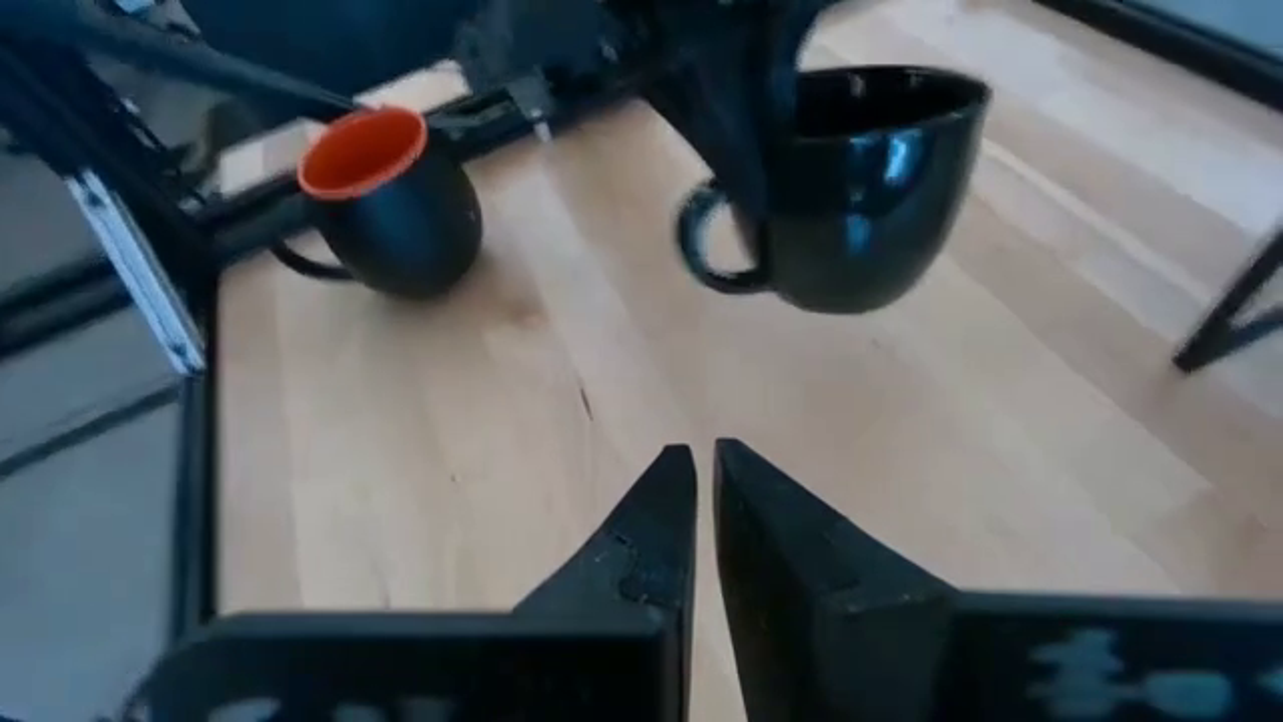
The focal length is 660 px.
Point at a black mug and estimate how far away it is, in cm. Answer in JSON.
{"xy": [871, 159], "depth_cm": 24.2}
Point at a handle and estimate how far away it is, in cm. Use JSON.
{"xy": [746, 281], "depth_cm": 30.2}
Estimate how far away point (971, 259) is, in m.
0.398
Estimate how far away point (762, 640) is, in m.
0.080
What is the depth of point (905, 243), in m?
0.266
